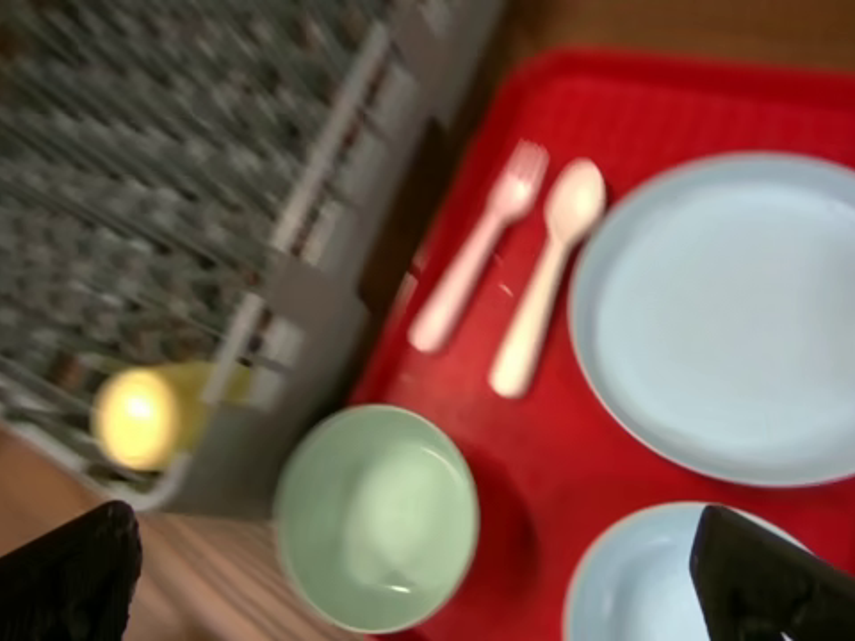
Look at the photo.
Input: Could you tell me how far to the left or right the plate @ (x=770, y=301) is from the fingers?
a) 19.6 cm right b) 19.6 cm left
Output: a
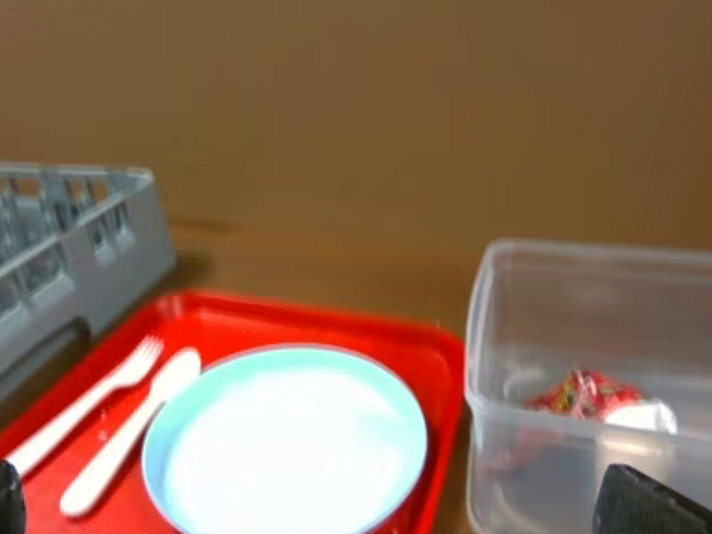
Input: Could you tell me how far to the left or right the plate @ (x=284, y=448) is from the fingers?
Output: 1.8 cm left.
